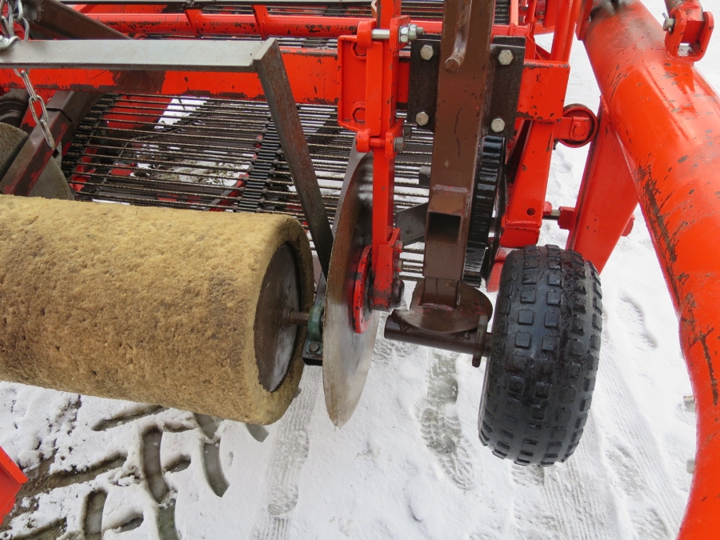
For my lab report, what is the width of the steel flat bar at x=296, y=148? About 0.05 m
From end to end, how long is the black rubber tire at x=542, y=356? About 0.44 m
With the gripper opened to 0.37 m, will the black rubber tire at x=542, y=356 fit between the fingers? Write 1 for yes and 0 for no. 1
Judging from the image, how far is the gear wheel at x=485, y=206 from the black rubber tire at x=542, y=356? About 0.42 m
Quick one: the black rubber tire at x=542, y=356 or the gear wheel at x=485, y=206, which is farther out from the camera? The gear wheel
